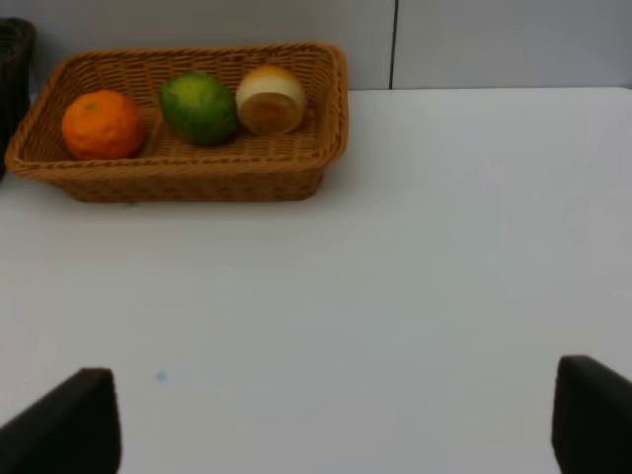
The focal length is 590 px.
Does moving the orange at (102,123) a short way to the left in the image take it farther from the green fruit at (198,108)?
yes
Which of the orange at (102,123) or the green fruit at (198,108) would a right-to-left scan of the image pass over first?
the green fruit
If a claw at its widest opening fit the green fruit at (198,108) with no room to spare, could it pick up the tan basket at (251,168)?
no
